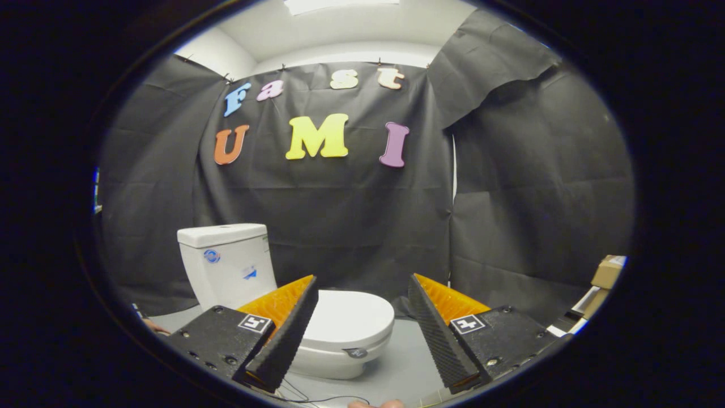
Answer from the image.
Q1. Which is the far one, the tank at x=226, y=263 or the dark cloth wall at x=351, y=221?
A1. The dark cloth wall.

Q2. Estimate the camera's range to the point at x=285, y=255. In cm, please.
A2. 108.2 cm.

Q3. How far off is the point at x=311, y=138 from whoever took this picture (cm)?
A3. 98.9 cm.

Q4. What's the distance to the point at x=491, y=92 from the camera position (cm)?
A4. 48.9 cm.

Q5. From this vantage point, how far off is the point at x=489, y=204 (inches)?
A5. 26.4 in.

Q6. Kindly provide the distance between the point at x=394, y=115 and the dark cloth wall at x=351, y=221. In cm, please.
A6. 82.2 cm.

